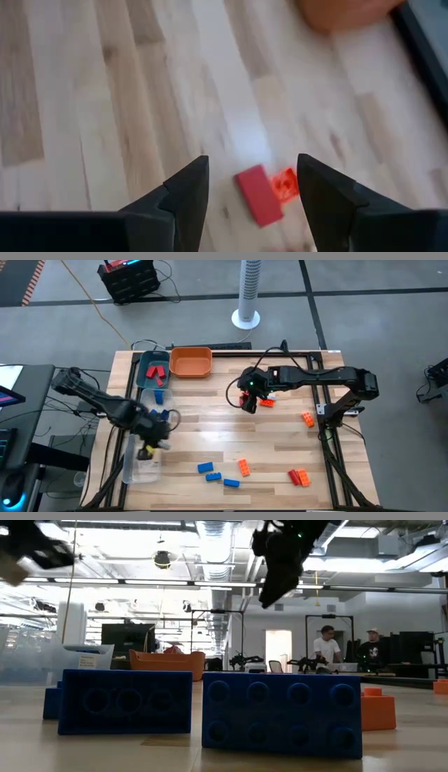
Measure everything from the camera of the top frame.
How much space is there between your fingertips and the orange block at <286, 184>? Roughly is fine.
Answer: 16 cm, roughly.
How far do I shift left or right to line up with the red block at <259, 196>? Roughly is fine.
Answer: From here, 2 cm to the right.
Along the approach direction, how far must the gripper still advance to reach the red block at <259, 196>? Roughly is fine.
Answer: I'd say 10 cm.
